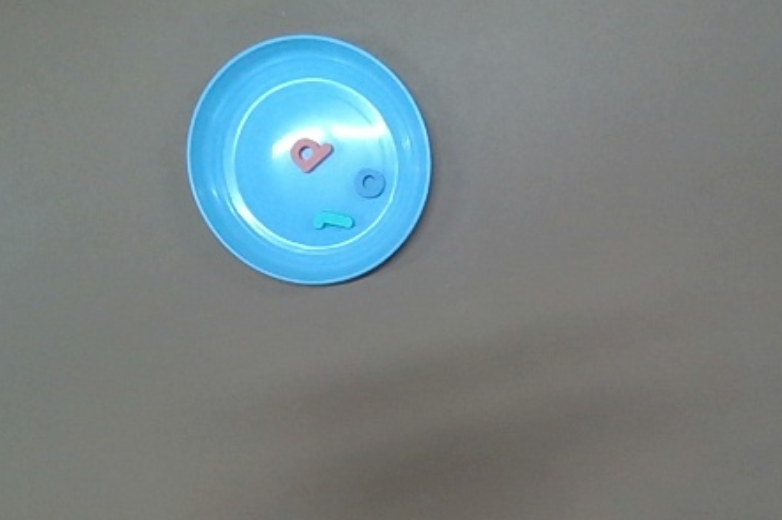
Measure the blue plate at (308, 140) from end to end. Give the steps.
True size ≈ 19.9 cm
Endpoints: (309, 36), (309, 283)
Apparent size = 283 - 36 = 247 px
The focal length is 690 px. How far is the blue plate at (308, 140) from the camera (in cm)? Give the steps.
Depth = focal length × true size / apparent size = 690 × 19.9 / 247 = 55.6 cm
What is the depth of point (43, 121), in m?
0.565
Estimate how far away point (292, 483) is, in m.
0.637
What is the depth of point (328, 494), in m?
0.641
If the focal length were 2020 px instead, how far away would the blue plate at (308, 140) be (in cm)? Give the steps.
Depth = focal length × true size / apparent size = 2020 × 19.9 / 247 = 162.7 cm
